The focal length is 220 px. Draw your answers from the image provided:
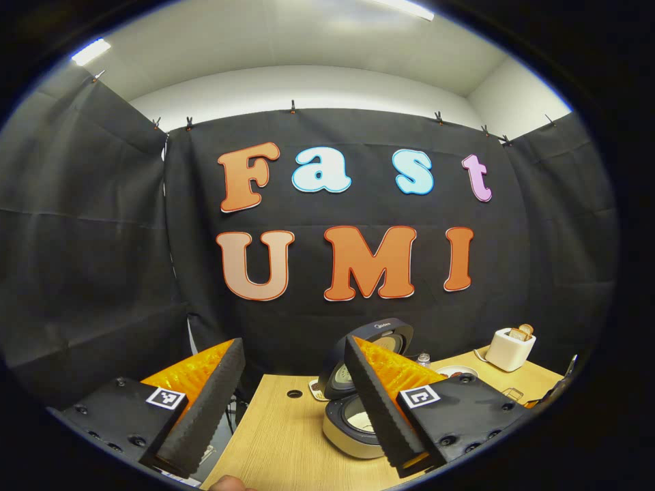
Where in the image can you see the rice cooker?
[348,423]

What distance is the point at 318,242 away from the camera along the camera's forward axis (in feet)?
2.562

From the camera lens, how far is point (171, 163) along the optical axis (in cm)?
75.9

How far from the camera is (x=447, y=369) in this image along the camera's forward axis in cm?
65.1

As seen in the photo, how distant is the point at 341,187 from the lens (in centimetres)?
80.1

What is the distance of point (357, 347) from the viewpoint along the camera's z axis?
0.137 meters

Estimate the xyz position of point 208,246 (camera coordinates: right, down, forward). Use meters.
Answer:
(-0.487, 0.004, 0.798)

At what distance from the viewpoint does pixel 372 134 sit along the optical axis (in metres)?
0.819

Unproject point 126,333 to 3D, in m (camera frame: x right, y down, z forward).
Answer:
(-0.612, 0.324, 0.406)

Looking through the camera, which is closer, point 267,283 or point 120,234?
point 120,234

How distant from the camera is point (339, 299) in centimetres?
78.4

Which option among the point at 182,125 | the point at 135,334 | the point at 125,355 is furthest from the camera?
the point at 182,125

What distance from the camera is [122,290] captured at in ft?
1.469

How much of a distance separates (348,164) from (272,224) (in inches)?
15.88

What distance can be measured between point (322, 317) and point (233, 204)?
0.610 metres

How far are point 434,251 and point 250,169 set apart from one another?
82.6 centimetres

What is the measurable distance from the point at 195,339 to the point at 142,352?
32.9cm

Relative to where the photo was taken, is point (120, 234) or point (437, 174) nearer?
point (120, 234)
